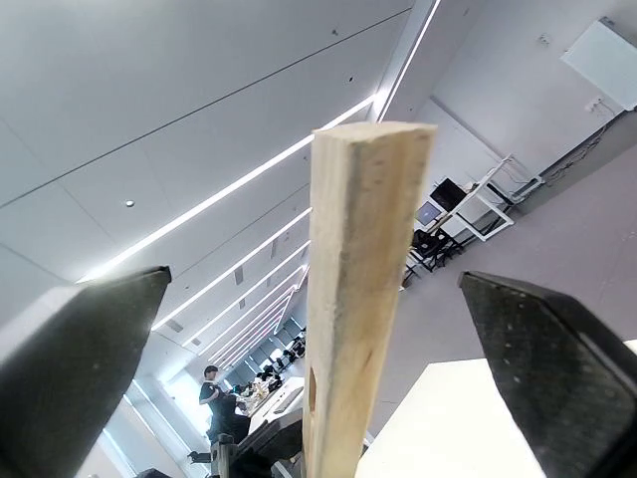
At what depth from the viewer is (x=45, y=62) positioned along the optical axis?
4.240 ft

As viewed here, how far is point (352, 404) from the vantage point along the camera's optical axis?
0.079 m

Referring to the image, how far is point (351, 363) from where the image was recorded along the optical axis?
0.228 feet

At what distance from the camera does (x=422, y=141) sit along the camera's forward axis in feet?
0.163

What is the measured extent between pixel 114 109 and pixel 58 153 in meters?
0.383

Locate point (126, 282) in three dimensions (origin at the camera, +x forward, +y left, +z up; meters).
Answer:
(0.071, 0.044, -0.006)

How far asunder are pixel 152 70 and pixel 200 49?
307 mm

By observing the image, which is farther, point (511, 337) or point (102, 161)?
point (102, 161)

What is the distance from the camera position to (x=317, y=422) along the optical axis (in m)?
0.083

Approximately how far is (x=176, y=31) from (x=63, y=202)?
120.8cm

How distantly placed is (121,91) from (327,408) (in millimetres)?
2076

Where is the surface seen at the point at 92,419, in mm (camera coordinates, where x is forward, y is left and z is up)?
(60, 45, -33)

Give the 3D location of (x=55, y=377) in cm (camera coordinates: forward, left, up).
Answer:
(5.3, 4.7, -2.2)

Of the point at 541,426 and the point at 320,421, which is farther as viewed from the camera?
the point at 320,421

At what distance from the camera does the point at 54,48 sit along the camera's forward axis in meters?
1.282

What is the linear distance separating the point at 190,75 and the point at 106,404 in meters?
2.203

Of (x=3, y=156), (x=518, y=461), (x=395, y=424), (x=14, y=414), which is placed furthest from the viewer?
(x=3, y=156)

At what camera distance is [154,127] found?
6.252ft

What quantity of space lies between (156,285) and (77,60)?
1.903 meters

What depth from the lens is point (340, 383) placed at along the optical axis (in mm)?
73

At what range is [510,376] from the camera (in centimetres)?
7.0

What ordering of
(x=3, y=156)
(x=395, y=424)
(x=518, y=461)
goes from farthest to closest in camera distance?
1. (x=3, y=156)
2. (x=395, y=424)
3. (x=518, y=461)

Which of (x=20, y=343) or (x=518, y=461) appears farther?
(x=518, y=461)
